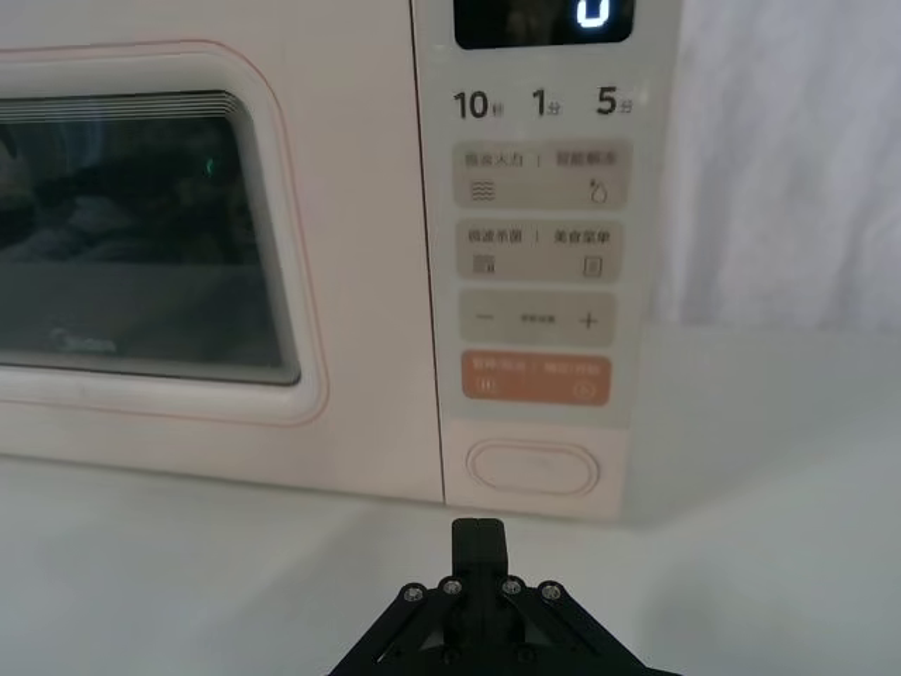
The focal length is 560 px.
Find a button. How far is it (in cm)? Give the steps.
Location: (537, 466)
Edges: (466, 462), (598, 472)
Size in the image = sqrt((598 - 466)^2 + (472 - 462)^2) = 132 px
Real size ≈ 5.7 cm
Distance = focal length * real size / size in the image = 560 * 5.7 / 132 = 24.2 cm
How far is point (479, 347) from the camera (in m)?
0.218
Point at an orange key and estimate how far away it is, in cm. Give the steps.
Location: (537, 378)
Edges: (462, 373), (610, 382)
Size in the image = sqrt((610 - 462)^2 + (382 - 373)^2) = 148 px
Real size ≈ 5.8 cm
Distance = focal length * real size / size in the image = 560 * 5.8 / 148 = 21.9 cm
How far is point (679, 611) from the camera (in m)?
0.225
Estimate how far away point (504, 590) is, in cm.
14.1
